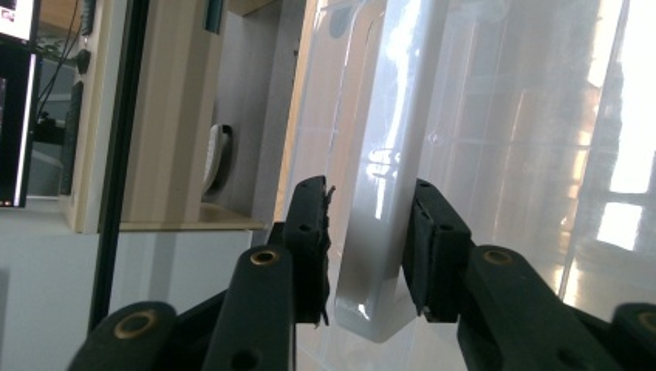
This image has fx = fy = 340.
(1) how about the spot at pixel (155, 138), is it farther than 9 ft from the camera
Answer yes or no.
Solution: No.
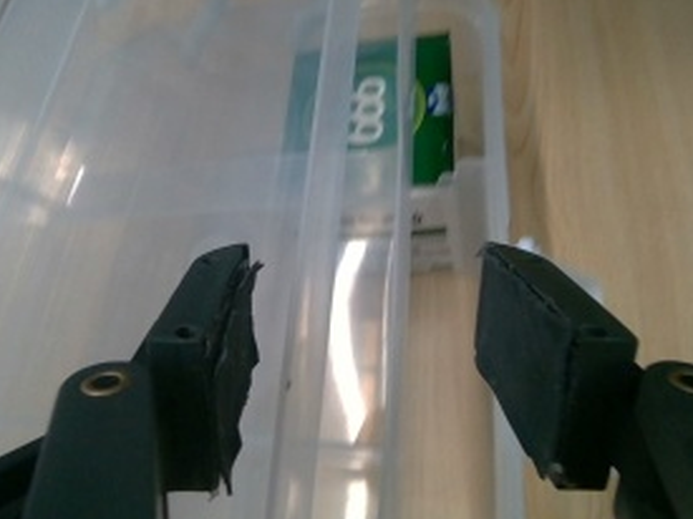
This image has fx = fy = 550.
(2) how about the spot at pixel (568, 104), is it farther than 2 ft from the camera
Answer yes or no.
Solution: No.
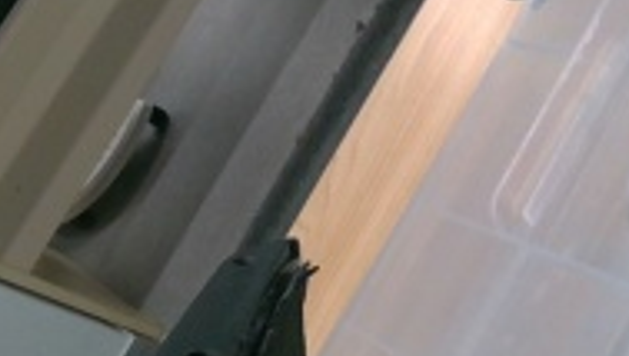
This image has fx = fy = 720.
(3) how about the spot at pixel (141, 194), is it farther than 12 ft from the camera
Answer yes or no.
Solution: No.
